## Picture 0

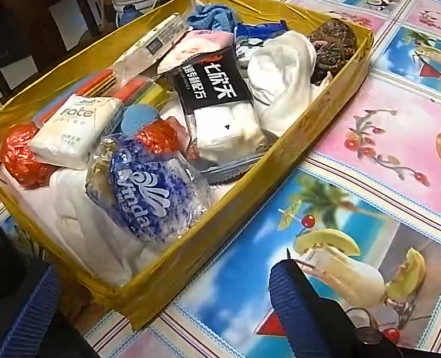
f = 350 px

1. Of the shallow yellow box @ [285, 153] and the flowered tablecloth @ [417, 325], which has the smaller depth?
the flowered tablecloth
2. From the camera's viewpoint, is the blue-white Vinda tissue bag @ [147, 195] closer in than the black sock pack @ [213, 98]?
yes
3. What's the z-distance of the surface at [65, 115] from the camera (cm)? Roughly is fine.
23 cm
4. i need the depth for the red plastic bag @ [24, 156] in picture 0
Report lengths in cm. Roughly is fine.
24 cm
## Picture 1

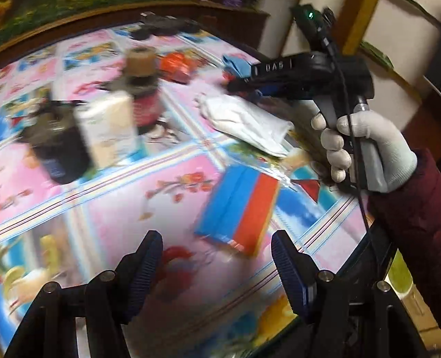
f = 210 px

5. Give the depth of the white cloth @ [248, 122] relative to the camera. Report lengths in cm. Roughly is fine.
23 cm
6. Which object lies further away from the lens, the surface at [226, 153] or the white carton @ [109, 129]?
the surface at [226, 153]
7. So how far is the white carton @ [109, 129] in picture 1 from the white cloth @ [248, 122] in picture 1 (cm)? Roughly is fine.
15 cm
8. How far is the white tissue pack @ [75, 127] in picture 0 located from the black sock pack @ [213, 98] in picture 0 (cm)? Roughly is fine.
9 cm
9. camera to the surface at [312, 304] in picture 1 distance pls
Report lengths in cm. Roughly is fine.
6 cm
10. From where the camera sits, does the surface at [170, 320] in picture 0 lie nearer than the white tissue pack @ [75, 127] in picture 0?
yes
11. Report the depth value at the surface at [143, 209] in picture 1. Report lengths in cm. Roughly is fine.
17 cm
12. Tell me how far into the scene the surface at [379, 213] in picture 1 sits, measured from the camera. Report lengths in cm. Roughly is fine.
20 cm
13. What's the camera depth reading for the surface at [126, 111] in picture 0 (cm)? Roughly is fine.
25 cm
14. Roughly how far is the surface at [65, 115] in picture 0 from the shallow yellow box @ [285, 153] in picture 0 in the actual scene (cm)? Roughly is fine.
15 cm
